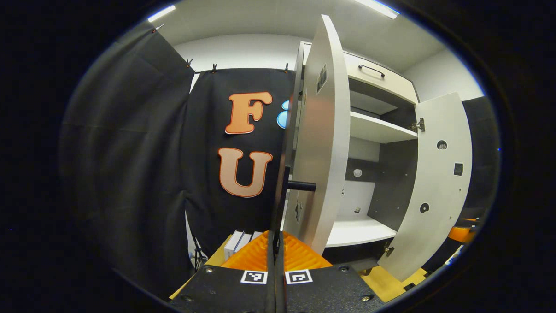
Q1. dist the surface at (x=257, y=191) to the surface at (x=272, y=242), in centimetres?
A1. approximately 73.8 cm

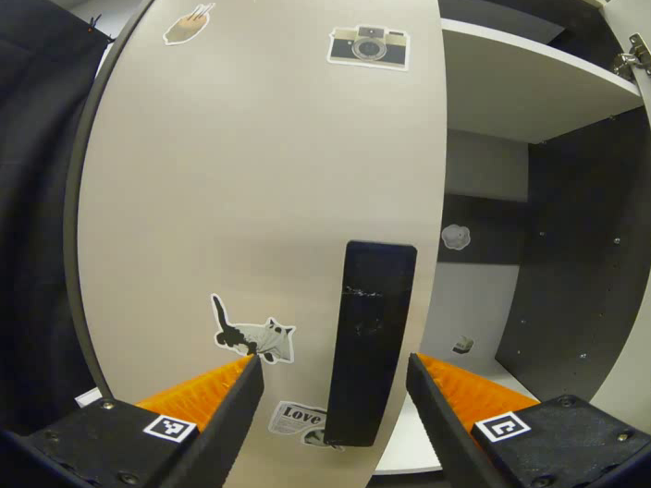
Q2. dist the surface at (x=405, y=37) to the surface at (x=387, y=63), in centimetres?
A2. approximately 2.9 cm

